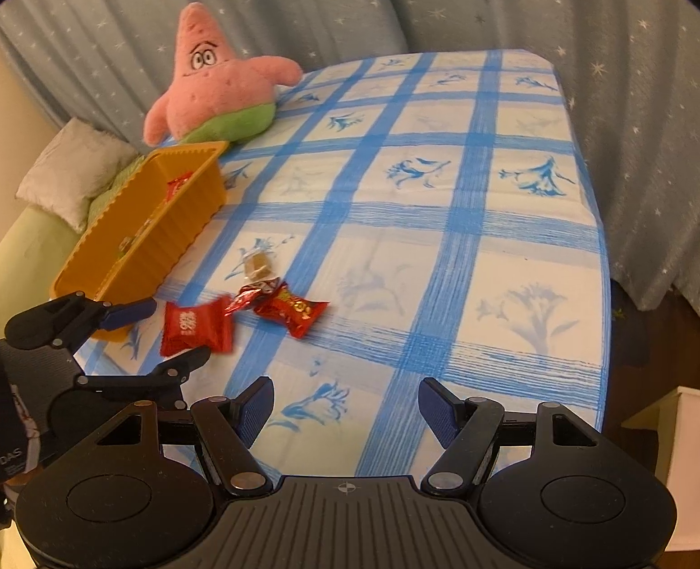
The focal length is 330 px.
what is distance of point (482, 337) to the camera
Use inches. Just the number.
Answer:
7.4
Check whether the distance from the camera to point (567, 288) is below 15 inches.
Answer:
Yes
Tell me the distance between the camera and point (187, 195). Use inches. Just the number.
Answer:
12.4
is point (509, 317) behind point (292, 358) depth-wise
Answer:
No
Give me the direct distance from point (88, 281) to point (509, 317). Use inches. Just the number.
Answer:
20.3
